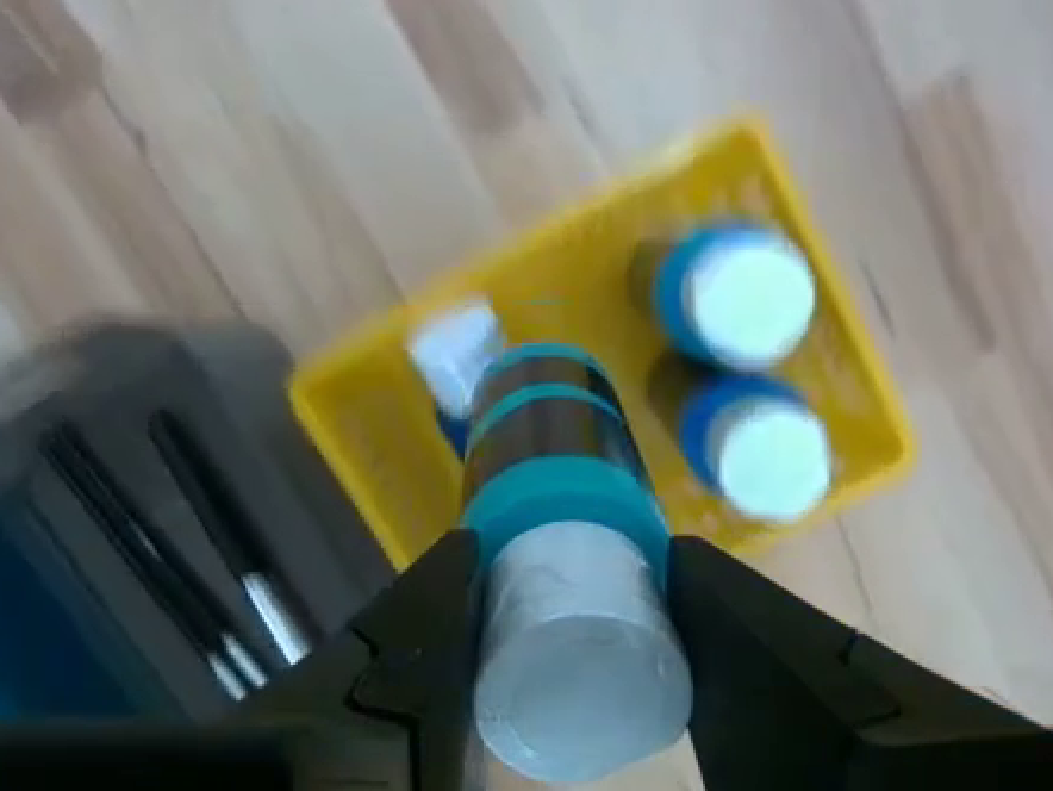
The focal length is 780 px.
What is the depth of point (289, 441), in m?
0.289
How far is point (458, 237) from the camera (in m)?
0.272
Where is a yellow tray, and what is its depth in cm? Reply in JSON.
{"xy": [553, 282], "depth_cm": 27.0}
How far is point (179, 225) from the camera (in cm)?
27.5
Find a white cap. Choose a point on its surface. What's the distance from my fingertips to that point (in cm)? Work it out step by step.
Where the fingertips would meet: at (577, 565), depth ≈ 10.9 cm
White cap: at (584, 687), depth ≈ 9.0 cm
Forward = object depth - fingertip depth = 9.0 - 10.9 = -1.9 cm
Right of the fingertips ≈ -0.1 cm
Down from the fingertips ≈ 1.1 cm
Straight-line distance = √(forward² + right² + down²) = √((-1.9)² + (-0.1)² + 1.1²) = 2.2 cm
